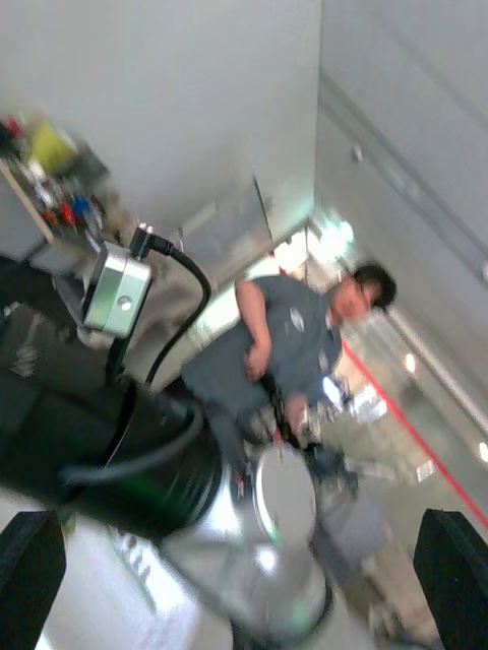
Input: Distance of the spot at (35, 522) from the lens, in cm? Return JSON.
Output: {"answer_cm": 9.0}
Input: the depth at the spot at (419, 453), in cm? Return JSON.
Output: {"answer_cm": 476.8}
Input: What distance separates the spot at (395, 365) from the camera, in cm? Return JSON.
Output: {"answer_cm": 507.9}
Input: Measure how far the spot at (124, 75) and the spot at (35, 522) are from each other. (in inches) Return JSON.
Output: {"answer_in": 101.0}
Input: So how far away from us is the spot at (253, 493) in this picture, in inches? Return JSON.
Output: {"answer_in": 9.6}
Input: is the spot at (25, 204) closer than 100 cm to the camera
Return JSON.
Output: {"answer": false}
